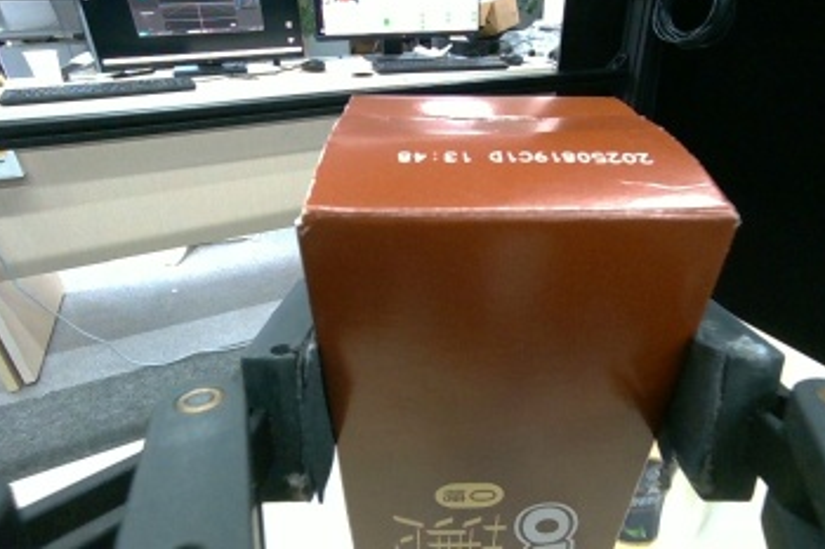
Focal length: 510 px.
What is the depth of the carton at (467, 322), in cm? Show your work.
Real size ≈ 5.3 cm
Edges: (317, 322), (696, 322)
Apparent size = 696 − 317 = 379 px
Distance = focal length × real size / apparent size = 510 × 5.3 / 379 = 7.1 cm
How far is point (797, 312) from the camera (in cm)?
113.8
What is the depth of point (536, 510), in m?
0.095
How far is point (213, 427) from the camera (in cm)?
6.2
